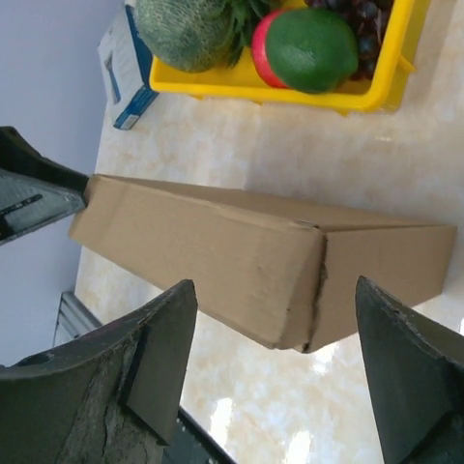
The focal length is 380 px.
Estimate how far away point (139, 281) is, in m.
0.641
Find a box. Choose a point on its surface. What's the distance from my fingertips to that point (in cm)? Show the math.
Where the fingertips would meet: at (276, 286), depth: about 14.9 cm
Box: at (274, 265), depth: about 18.0 cm
Ahead = object depth - fingertip depth = 18.0 - 14.9 = 3.1 cm
Right of the fingertips: about -0.2 cm
Down from the fingertips: about -0.6 cm
Total distance = sqrt(ahead^2 + right^2 + down^2) = sqrt(3.1^2 + (-0.2)^2 + (-0.6)^2) = 3.2 cm
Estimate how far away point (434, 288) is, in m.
0.302
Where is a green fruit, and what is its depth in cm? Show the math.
Position in the image: (310, 43)
Edge pixels: (265, 53), (357, 48)
Size in pixels = sqrt((357 - 265)^2 + (53 - 48)^2) = 92 px
Physical size: about 7.6 cm
Distance = focal length * physical size / size in pixels = 380 * 7.6 / 92 = 31.4 cm
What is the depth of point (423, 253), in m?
0.269
